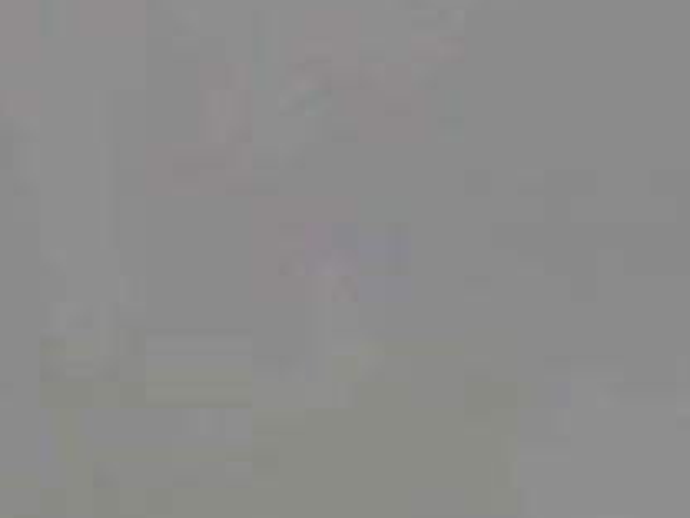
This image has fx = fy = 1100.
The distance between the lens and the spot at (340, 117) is 73.0 cm.
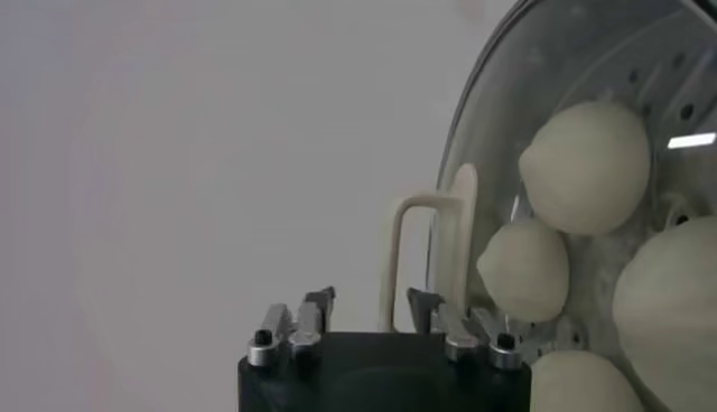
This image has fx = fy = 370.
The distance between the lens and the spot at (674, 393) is 14.0 cm.
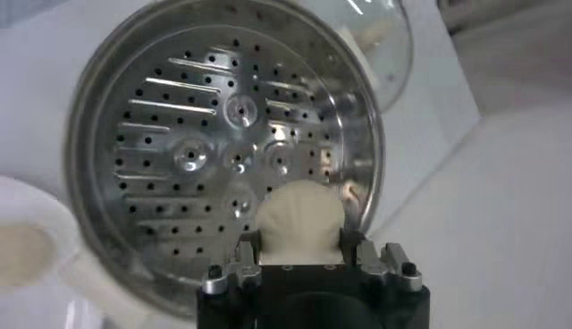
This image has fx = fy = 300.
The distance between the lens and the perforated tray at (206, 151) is 31.9 cm.
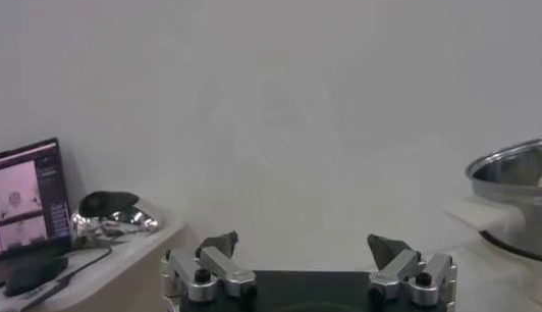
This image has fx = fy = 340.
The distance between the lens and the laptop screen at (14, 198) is 81.6 cm.
